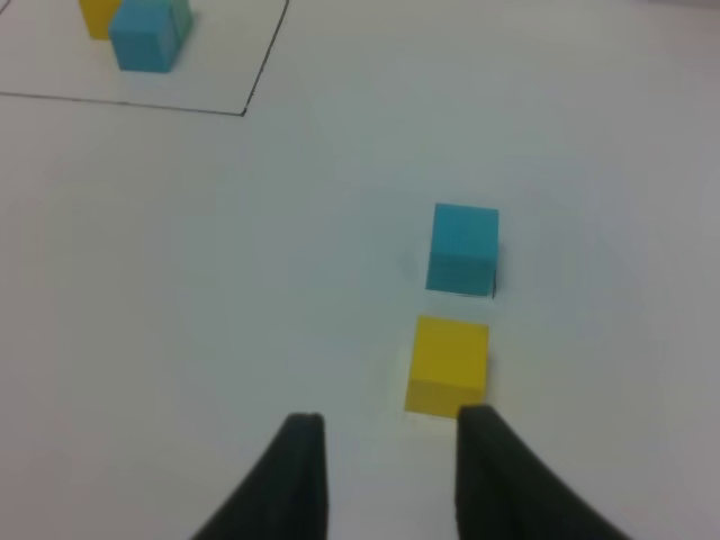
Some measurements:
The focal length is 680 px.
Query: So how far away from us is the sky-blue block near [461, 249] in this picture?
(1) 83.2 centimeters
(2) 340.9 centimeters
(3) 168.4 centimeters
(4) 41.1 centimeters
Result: 4
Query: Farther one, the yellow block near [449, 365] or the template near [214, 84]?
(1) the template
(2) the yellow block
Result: 1
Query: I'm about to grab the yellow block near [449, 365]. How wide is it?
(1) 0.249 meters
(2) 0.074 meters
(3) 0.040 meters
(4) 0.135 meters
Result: 3
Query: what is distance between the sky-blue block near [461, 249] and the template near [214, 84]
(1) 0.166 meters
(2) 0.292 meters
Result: 2
